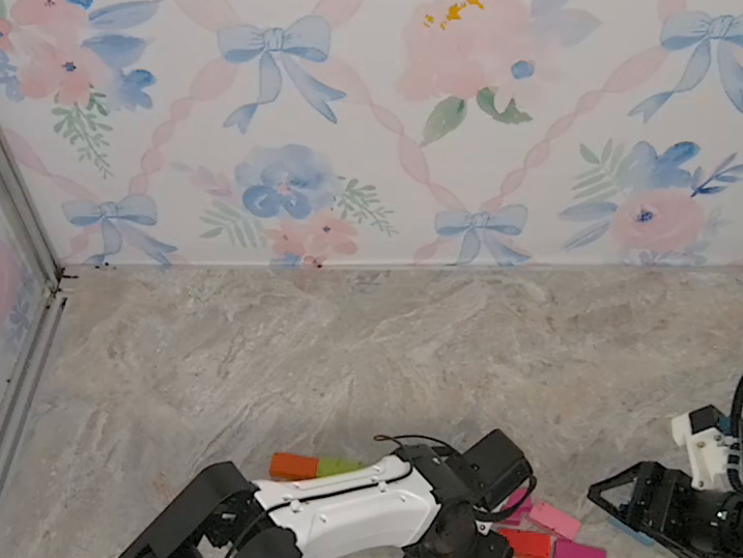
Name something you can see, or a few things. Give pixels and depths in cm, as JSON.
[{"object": "magenta block flat", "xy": [569, 553], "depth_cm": 93.5}]
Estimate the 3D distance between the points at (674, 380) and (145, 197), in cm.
82.3
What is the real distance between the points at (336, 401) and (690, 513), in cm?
50.9
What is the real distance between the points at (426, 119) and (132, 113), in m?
0.403
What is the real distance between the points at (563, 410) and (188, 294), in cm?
59.5
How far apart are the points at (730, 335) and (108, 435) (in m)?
0.910
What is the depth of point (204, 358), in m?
1.129
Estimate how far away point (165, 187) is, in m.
1.151
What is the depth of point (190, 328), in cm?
116.6
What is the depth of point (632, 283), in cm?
123.3
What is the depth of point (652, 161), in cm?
112.3
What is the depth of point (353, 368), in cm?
112.0
